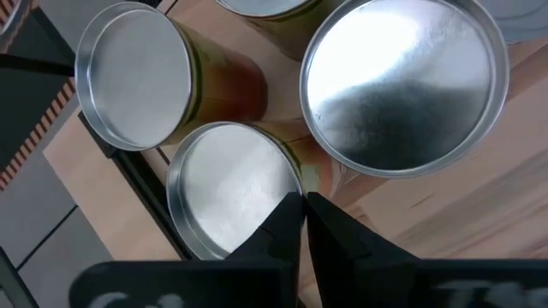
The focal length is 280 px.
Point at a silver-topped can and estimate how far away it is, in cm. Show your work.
Pixel: (404, 73)
Edge pixels: (300, 88), (507, 88)
Apparent size = 507 - 300 = 207 px
Physical size ≈ 6.9 cm
Distance = focal length × physical size / apparent size = 280 × 6.9 / 207 = 9.3 cm
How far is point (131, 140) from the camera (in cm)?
13.5
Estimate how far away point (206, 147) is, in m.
0.124
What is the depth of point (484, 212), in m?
0.219
